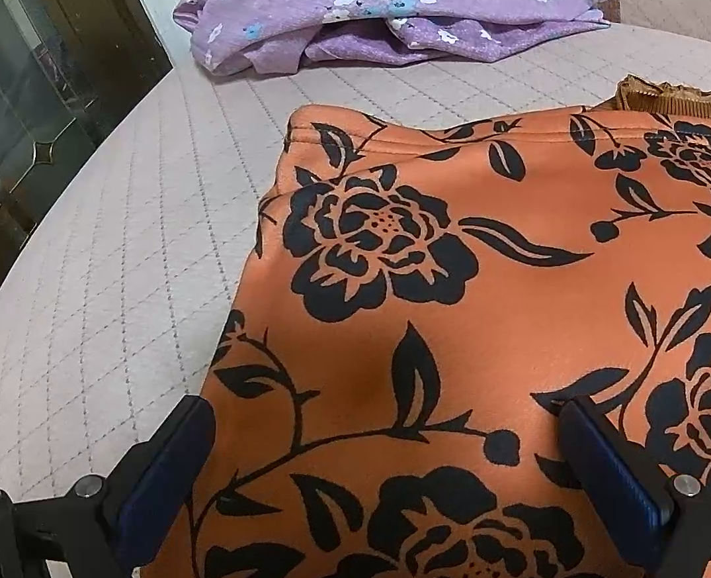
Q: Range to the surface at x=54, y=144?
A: 62.2 centimetres
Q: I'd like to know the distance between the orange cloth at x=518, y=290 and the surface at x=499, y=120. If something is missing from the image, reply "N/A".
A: 11.9 centimetres
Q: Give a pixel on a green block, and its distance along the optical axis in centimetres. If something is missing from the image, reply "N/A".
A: N/A
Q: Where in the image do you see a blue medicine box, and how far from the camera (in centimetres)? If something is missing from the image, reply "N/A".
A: N/A
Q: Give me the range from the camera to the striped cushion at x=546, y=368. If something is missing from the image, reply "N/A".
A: N/A
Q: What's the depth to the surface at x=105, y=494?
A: 6.4 centimetres
